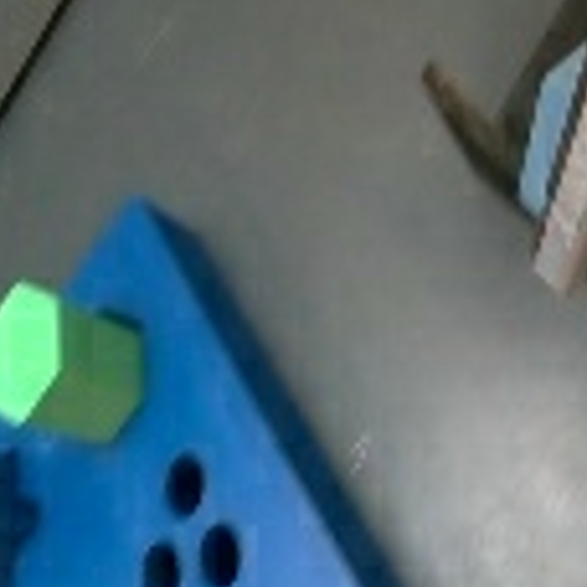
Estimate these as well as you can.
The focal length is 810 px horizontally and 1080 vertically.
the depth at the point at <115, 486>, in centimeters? approximately 33.5 cm
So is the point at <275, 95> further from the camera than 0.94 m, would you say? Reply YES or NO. NO
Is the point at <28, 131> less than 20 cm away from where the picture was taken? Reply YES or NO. NO
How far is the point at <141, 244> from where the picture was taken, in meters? approximately 0.352 m
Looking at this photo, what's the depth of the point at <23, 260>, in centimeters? approximately 45.1 cm
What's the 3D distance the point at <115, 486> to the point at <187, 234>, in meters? approximately 0.096 m
